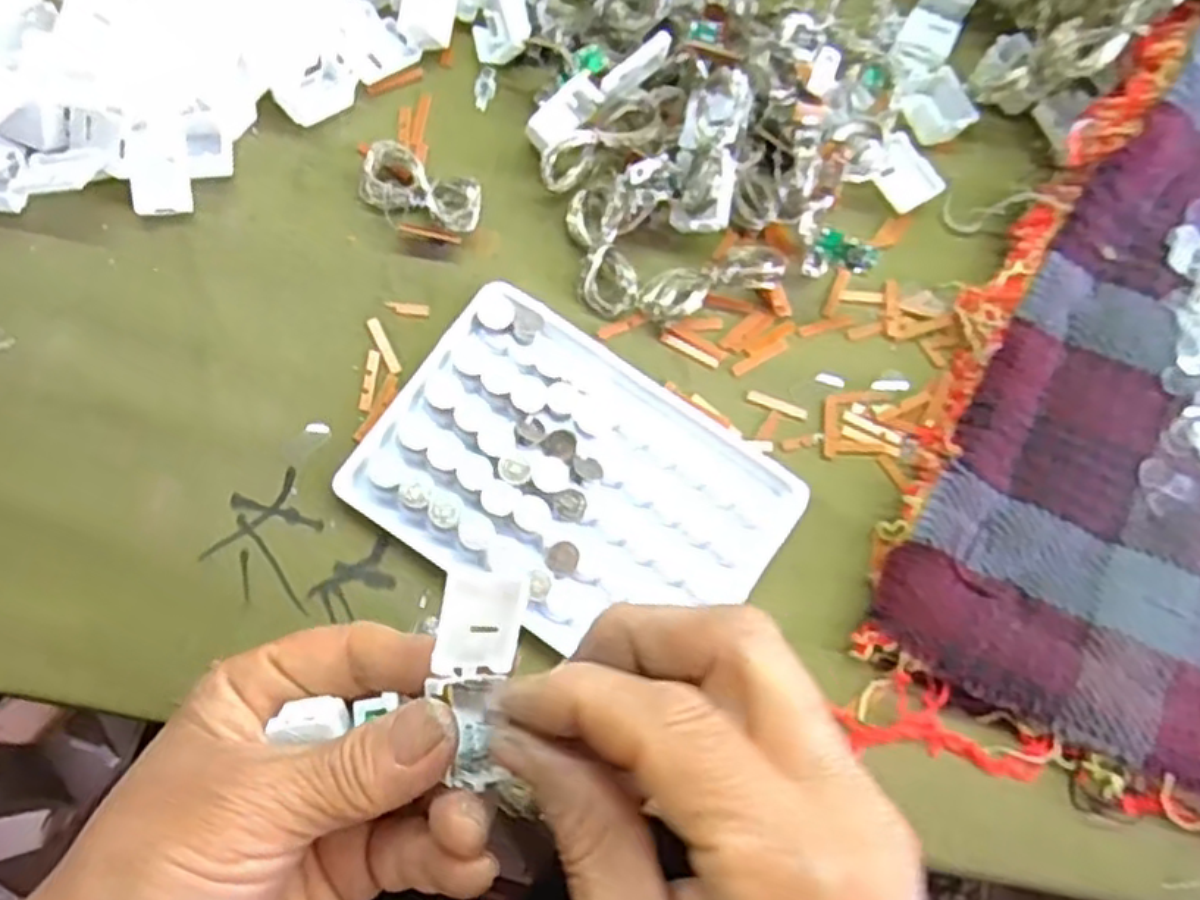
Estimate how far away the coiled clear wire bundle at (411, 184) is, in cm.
32.1
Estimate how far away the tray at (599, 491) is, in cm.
29.9
